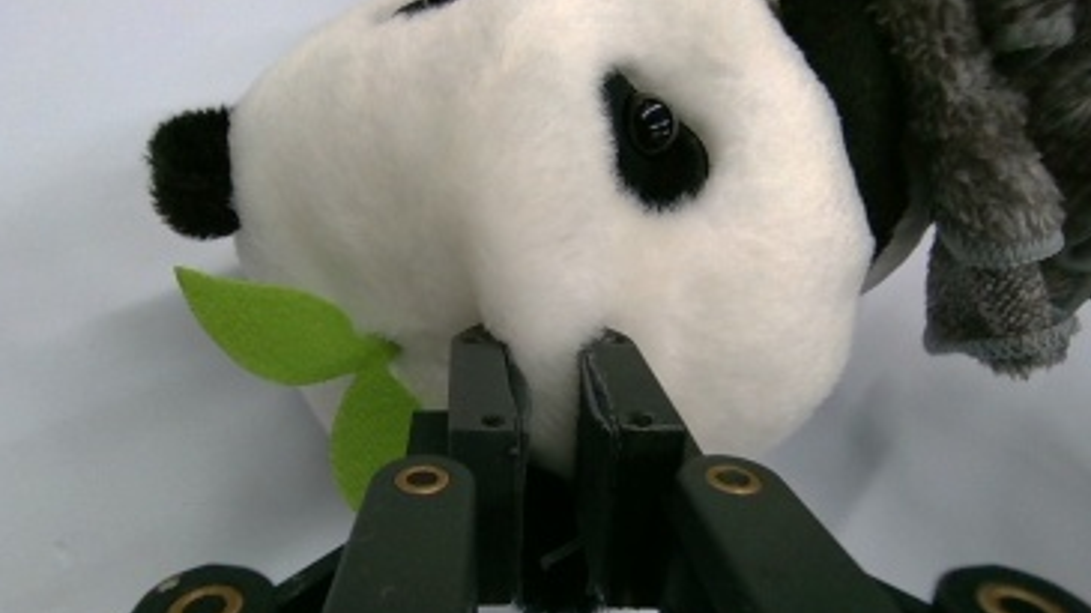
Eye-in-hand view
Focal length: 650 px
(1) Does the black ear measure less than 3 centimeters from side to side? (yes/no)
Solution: Yes
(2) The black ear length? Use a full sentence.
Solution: Measured along its longest side, the black ear is about 2.6 centimeters.
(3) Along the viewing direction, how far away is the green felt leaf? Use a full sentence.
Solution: From where the picture was taken, the green felt leaf is about 12.5 centimeters away.
